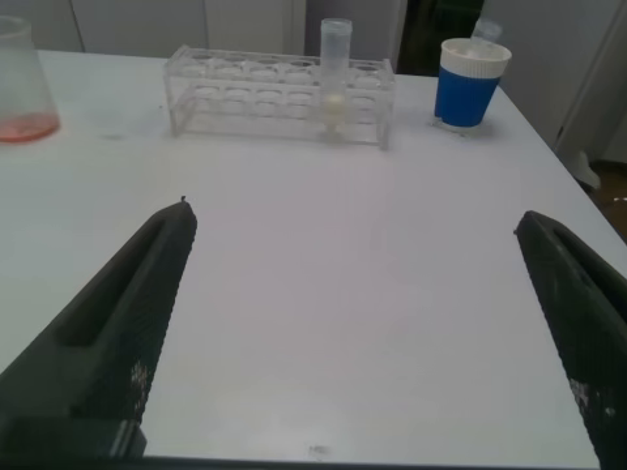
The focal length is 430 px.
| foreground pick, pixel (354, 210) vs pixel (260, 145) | pixel (354, 210) |
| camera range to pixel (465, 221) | 37.6 cm |
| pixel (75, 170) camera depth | 40.9 cm |
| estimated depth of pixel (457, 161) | 45.7 cm |
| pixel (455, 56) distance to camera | 46.0 cm |
